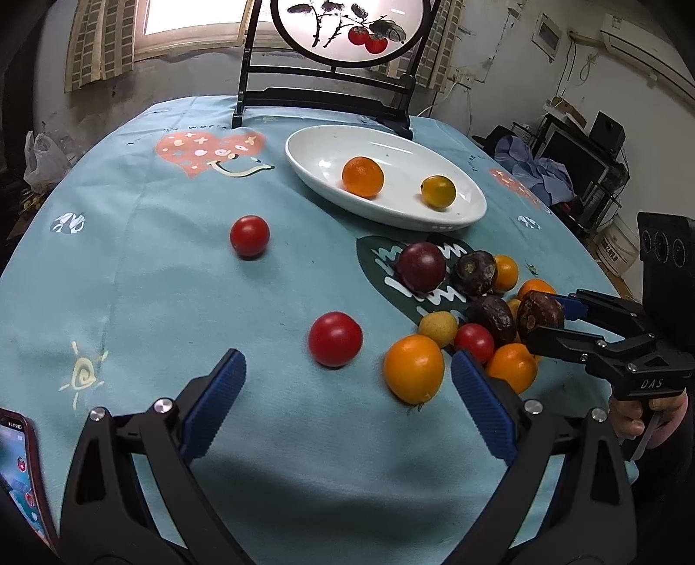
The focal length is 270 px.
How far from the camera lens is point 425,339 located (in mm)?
143

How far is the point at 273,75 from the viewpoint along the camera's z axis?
2.703 ft

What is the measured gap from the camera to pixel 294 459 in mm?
108

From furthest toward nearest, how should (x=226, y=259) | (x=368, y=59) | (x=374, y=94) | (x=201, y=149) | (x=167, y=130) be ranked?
1. (x=374, y=94)
2. (x=368, y=59)
3. (x=167, y=130)
4. (x=201, y=149)
5. (x=226, y=259)

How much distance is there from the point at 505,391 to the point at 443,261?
0.434 ft

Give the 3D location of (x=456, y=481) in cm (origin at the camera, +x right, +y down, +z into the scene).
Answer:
(6.3, 11.9, 11.0)

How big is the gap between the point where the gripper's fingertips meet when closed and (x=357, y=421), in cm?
4.5

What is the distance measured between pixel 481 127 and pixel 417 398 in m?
1.59

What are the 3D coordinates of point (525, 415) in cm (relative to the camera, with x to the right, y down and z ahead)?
(5.5, 4.3, 6.1)

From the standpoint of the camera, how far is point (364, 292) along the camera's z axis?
197mm

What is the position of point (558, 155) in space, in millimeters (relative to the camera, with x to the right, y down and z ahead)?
(1235, -702, 1074)

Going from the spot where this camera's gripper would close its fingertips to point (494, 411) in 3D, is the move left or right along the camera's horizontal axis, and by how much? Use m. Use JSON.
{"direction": "right", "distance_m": 0.049}

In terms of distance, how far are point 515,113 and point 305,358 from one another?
1.76m

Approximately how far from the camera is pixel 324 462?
110mm

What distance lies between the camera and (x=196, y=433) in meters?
0.06

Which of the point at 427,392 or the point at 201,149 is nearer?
the point at 427,392

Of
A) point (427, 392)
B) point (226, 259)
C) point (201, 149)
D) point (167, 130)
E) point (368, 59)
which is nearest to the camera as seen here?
point (427, 392)

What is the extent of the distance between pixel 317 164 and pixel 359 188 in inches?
3.47

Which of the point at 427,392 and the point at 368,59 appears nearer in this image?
the point at 427,392

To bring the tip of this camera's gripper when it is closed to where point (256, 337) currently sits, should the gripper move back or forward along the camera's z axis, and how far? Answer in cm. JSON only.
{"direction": "forward", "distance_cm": 2.0}

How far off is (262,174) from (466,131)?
1399 millimetres

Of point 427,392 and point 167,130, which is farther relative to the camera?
point 167,130

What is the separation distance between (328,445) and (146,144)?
0.40 metres

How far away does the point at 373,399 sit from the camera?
14.2 cm

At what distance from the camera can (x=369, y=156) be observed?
36.8cm

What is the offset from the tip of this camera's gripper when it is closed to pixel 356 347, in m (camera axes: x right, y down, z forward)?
(0.005, 0.005, 0.012)

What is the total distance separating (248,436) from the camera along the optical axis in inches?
4.35
